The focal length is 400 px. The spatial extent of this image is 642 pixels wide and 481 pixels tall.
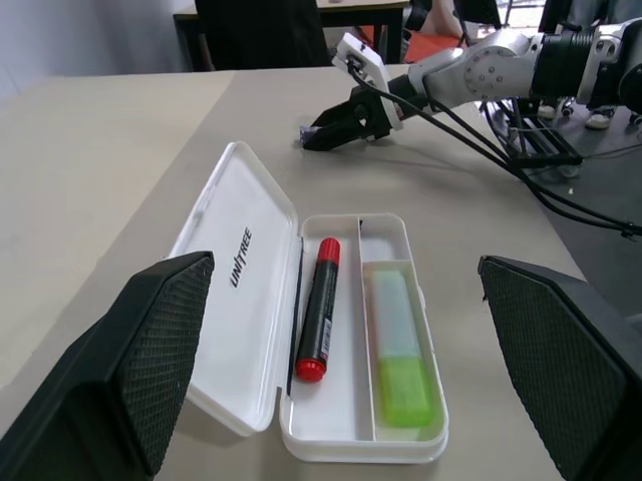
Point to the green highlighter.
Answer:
(398, 346)

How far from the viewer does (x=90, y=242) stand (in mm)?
348

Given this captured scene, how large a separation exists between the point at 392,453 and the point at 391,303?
0.097 m

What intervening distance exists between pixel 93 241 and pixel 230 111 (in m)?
0.287

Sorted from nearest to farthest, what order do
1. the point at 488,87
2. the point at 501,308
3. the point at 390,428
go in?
the point at 501,308, the point at 390,428, the point at 488,87

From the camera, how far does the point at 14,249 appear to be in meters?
0.344

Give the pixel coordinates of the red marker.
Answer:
(319,307)

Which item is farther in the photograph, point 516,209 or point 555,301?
point 516,209

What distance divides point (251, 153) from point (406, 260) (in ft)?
0.459

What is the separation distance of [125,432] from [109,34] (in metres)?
1.040

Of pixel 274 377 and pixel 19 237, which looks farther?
pixel 19 237

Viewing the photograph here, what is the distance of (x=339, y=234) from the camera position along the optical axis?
33.0 centimetres

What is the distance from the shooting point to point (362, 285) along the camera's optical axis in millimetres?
278

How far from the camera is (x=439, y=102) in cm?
41.3

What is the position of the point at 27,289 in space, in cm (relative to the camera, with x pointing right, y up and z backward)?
(-23.1, -3.7, -30.6)

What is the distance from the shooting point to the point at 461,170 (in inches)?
15.91

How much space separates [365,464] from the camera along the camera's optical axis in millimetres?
198

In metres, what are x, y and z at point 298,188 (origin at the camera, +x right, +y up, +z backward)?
(-0.022, 0.053, -0.395)

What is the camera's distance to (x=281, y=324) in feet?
0.808
